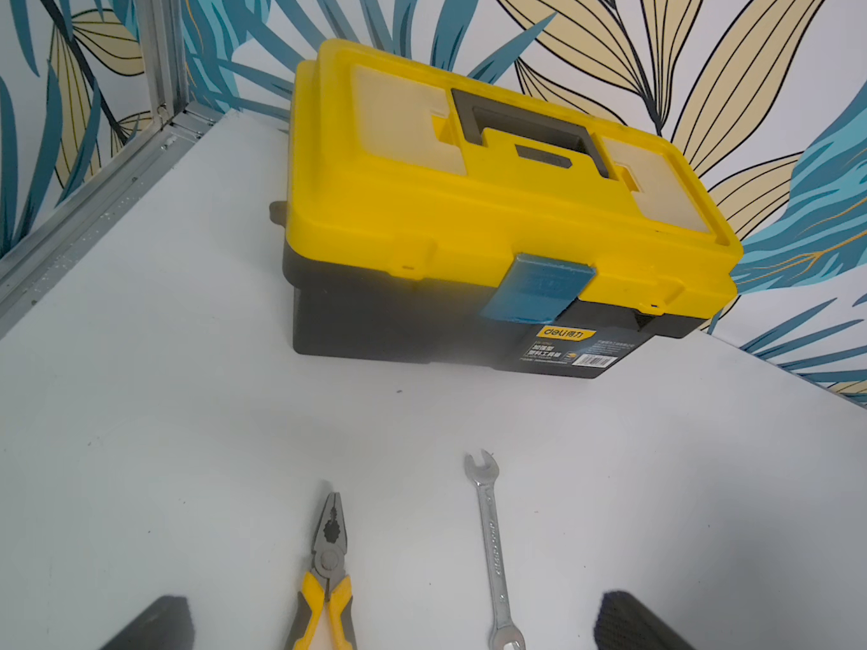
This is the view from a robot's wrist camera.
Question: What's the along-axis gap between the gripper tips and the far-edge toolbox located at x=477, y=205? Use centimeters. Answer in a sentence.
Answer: The axial distance from the jaws to the far-edge toolbox located at x=477, y=205 is 20.9 cm.

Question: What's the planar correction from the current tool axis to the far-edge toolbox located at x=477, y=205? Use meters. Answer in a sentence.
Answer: To line the gripper up with the far-edge toolbox located at x=477, y=205 in its own frame, it should move 0.052 m to the right and 0.052 m up.

